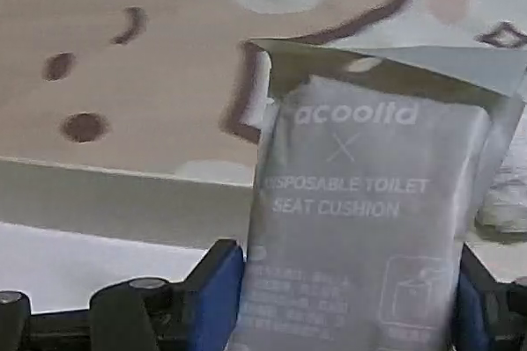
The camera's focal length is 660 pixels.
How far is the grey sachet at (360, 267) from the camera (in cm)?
13.5
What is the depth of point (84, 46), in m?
0.397
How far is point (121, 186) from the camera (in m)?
0.283
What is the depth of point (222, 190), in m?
0.283
